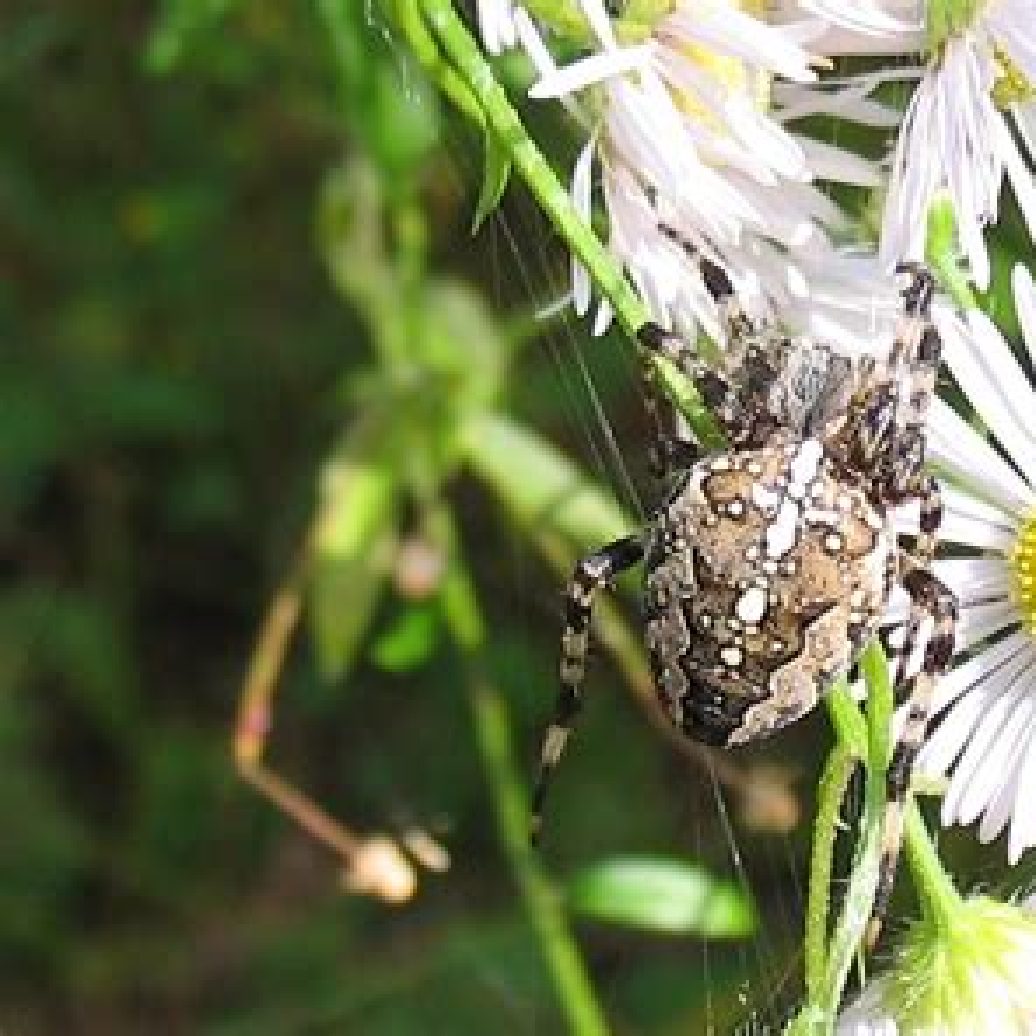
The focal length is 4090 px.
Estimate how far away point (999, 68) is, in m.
0.152
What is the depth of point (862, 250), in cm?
15.9
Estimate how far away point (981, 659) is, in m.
0.154
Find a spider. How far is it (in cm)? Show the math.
Position in the image: (785, 544)
Endpoints: (729, 747), (904, 271)
Apparent span = sqrt((904 - 729)^2 + (747 - 271)^2) = 507 px
Real span: about 1.8 cm
Depth = focal length * real span / apparent span = 4090 * 1.8 / 507 = 14.5 cm
